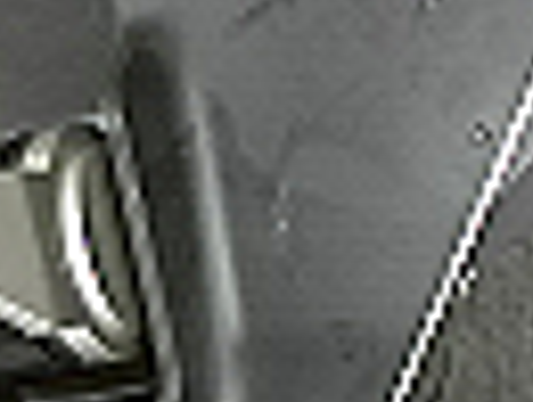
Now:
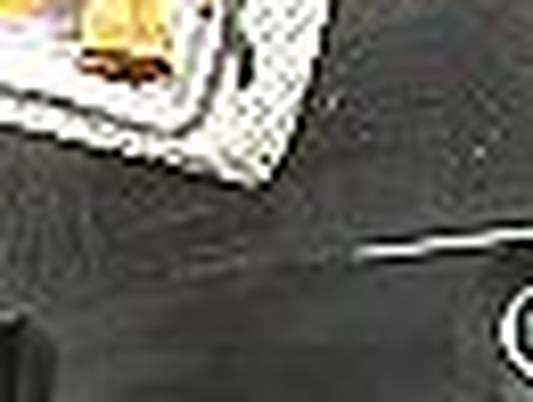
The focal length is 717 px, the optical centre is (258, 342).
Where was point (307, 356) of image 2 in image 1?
out of view
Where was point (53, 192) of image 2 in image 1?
out of view
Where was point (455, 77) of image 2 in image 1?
out of view
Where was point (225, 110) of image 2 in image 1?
out of view
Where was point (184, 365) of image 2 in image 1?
out of view
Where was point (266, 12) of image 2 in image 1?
out of view
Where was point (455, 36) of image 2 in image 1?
out of view
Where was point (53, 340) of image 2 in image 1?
out of view
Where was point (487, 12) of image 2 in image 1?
out of view
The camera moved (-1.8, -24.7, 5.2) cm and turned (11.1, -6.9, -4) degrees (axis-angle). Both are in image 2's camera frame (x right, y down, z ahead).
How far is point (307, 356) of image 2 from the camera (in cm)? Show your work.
In image 1: out of view, so can't triangulate
Depth ≈ 39.7 cm
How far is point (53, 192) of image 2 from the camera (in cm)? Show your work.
In image 1: out of view, so can't triangulate
Depth ≈ 77.2 cm
